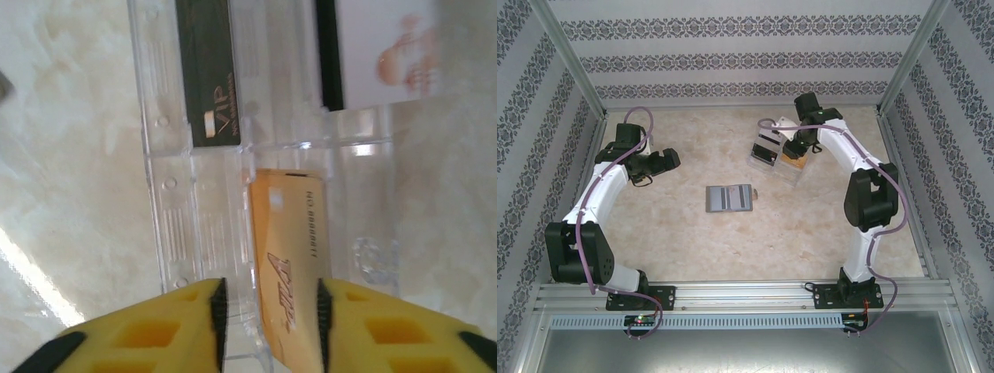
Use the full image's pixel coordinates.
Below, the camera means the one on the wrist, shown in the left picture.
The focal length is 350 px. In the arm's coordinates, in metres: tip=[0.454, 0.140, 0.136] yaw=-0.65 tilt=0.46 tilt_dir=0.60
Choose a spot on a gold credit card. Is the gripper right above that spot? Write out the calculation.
Gold credit card: pixel (288, 249)
Where the gripper would land: (249, 240)
Offset right in the picture ≈ 0.013 m
Offset up in the picture ≈ 0.001 m
Picture right, in the arm's axes = (cos(yaw), sin(yaw)) = (cos(-0.65), sin(-0.65)) = (0.796, -0.605)
Picture up, in the arm's axes = (-sin(yaw), cos(yaw)) = (0.605, 0.796)
Move = offset right × picture right + offset up × picture up = 0.013 × (0.796, -0.605) + 0.001 × (0.605, 0.796) = (0.011, -0.007) m
Target = tip + move = (0.454, 0.140) + (0.011, -0.007) = (0.465, 0.133) m
Length of the move = √(0.011² + (-0.007)²) = 0.013 m
Lined up (within 0.02 m)? 0.013 < 0.02, so yes
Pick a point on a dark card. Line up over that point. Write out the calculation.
Dark card: pixel (204, 46)
Where the gripper would land: (249, 240)
Offset right in the picture ≈ -0.020 m
Offset up in the picture ≈ 0.085 m
Picture right, in the arm's axes = (cos(yaw), sin(yaw)) = (cos(-0.65), sin(-0.65)) = (0.796, -0.605)
Picture up, in the arm's axes = (-sin(yaw), cos(yaw)) = (0.605, 0.796)
Move = offset right × picture right + offset up × picture up = -0.020 × (0.796, -0.605) + 0.085 × (0.605, 0.796) = (0.036, 0.080) m
Target = tip + move = (0.454, 0.140) + (0.036, 0.080) = (0.490, 0.220) m
Length of the move = √(0.036² + 0.080²) = 0.088 m
Lined up to begin with (within 0.02 m)? 0.088 ≥ 0.02, so no
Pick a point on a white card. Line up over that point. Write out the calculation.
White card: pixel (377, 19)
Where the gripper would land: (249, 240)
Offset right in the picture ≈ 0.038 m
Offset up in the picture ≈ 0.083 m
Picture right, in the arm's axes = (cos(yaw), sin(yaw)) = (cos(-0.65), sin(-0.65)) = (0.796, -0.605)
Picture up, in the arm's axes = (-sin(yaw), cos(yaw)) = (0.605, 0.796)
Move = offset right × picture right + offset up × picture up = 0.038 × (0.796, -0.605) + 0.083 × (0.605, 0.796) = (0.080, 0.043) m
Target = tip + move = (0.454, 0.140) + (0.080, 0.043) = (0.534, 0.183) m
Length of the move = √(0.080² + 0.043²) = 0.091 m
Lined up to begin with (within 0.02 m)? 0.091 ≥ 0.02, so no
